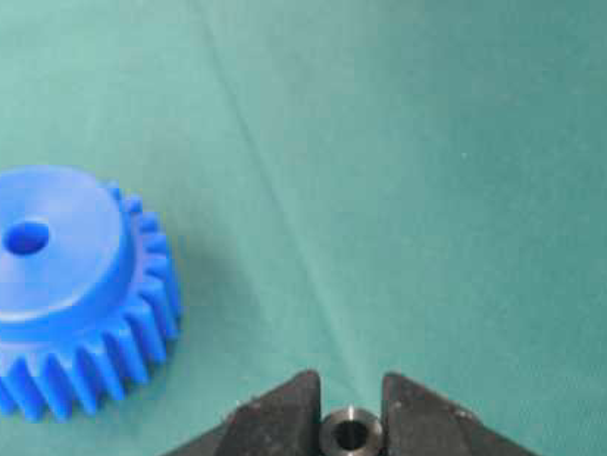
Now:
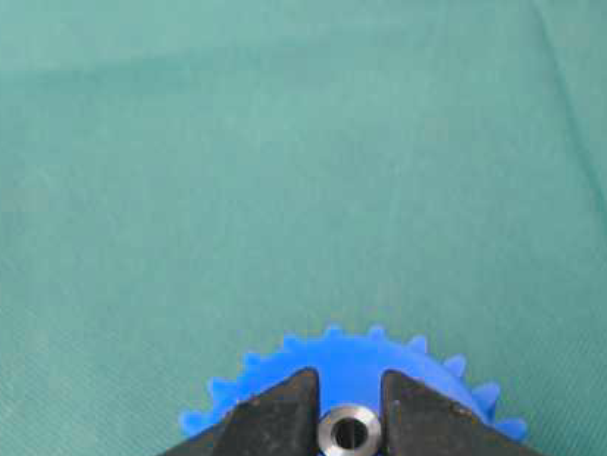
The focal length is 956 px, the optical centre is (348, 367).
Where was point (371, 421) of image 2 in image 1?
moved
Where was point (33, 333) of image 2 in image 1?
out of view
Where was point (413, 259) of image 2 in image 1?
[106, 149]
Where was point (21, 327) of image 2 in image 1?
out of view
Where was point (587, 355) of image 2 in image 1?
[222, 192]
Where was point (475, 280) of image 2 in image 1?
[148, 156]
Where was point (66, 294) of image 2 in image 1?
out of view
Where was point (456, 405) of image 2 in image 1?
on the gripper
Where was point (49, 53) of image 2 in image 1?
out of view
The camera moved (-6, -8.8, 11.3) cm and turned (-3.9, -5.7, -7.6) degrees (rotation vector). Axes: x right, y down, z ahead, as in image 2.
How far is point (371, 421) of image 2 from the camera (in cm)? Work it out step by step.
Same point in image 1: it moved, so can't triangulate
Estimated depth ~ 14.7 cm
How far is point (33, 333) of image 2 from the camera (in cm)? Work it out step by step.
Same point in image 1: out of view, so can't triangulate
Estimated depth ~ 24.5 cm
